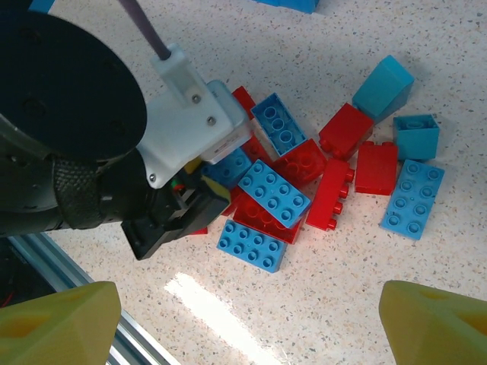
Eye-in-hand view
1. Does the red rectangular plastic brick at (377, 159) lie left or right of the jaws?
Compared with the jaws, the red rectangular plastic brick at (377, 159) is off to the right.
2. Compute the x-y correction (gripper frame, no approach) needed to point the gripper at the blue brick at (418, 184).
The sideways and vertical offset from the gripper's axis to the blue brick at (418, 184) is 14.6 centimeters right and 3.8 centimeters down.
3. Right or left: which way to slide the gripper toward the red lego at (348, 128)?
To center on the red lego at (348, 128), the arm must translate right.
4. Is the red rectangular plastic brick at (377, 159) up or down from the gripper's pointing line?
To aim directly at the red rectangular plastic brick at (377, 159), the end effector must shift, in its own frame, down.
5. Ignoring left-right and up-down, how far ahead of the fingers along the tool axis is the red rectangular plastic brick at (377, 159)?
In the pointing direction, the distance still to close between the jaws and the red rectangular plastic brick at (377, 159) is 17.1 centimeters.
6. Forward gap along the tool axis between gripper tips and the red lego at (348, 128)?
The axial distance from the jaws to the red lego at (348, 128) is 19.5 centimeters.
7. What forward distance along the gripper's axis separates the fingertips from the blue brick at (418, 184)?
Counting only the direction the gripper points, the blue brick at (418, 184) is ahead of the jaw tips by 15.8 centimeters.
